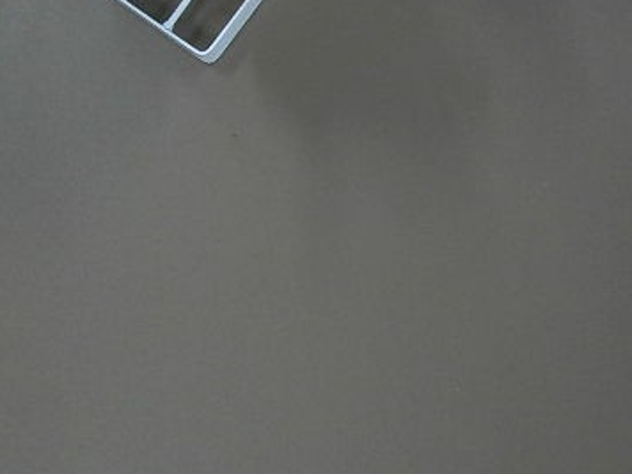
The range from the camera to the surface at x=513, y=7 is 39.7 cm.
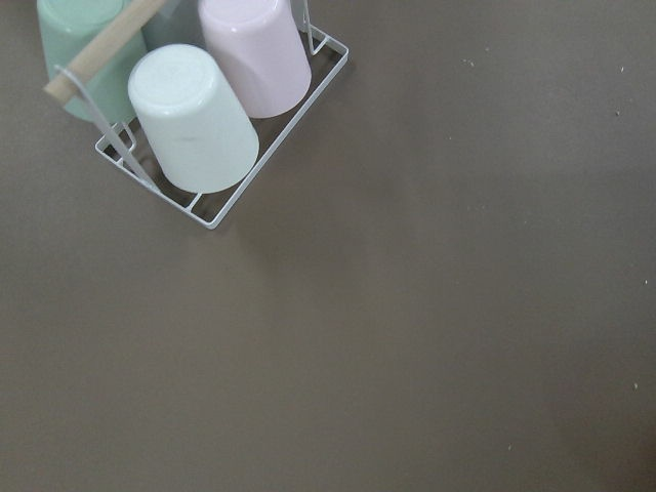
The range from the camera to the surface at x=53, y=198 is 42.7 cm.
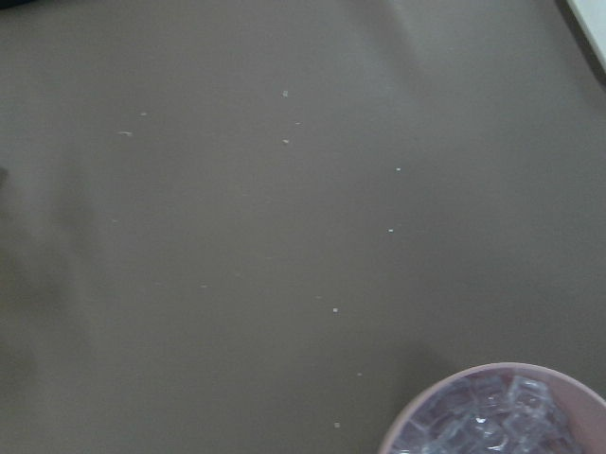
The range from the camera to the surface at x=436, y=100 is 46.7 cm.
